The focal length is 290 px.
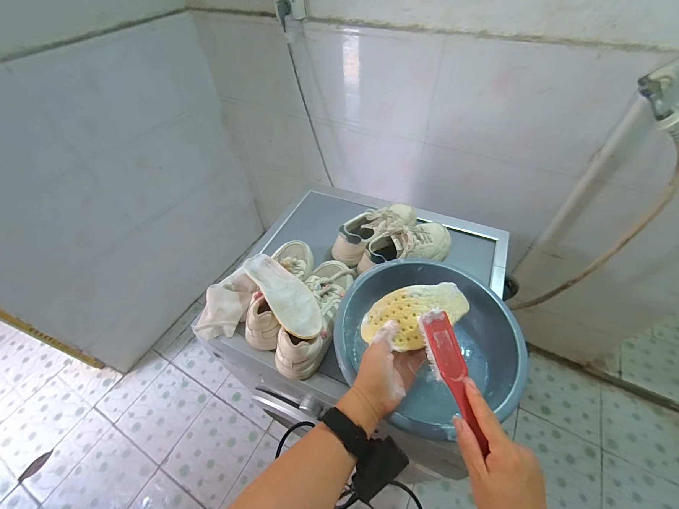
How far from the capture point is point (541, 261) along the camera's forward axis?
103.8 cm

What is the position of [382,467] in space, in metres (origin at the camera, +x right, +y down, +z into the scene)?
(0.051, 0.255, 0.343)

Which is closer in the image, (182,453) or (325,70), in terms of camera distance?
(325,70)

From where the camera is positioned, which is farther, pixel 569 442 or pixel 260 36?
pixel 569 442

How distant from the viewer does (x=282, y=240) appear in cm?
78.2

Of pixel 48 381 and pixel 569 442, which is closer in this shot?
pixel 569 442

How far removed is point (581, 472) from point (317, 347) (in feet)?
4.321

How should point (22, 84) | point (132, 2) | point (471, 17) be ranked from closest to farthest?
1. point (471, 17)
2. point (22, 84)
3. point (132, 2)

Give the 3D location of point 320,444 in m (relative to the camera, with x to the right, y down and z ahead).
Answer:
(-0.021, 0.216, 0.326)

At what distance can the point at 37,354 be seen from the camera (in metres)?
1.430

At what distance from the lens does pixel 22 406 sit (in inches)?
49.21

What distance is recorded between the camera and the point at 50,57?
2.729ft

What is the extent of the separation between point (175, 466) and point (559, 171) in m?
1.712

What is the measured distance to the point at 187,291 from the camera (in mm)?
1522

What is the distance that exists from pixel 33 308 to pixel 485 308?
1446mm

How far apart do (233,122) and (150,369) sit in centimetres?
126.5

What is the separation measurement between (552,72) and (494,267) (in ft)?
1.659

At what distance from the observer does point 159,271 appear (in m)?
1.403

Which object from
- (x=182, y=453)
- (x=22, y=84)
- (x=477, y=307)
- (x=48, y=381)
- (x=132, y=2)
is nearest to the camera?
(x=477, y=307)

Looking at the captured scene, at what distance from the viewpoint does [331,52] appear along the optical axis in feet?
3.028

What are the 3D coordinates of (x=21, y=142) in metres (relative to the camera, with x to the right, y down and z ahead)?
(-0.963, -0.340, 0.871)

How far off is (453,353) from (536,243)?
2.857 feet

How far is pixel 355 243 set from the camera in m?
0.643
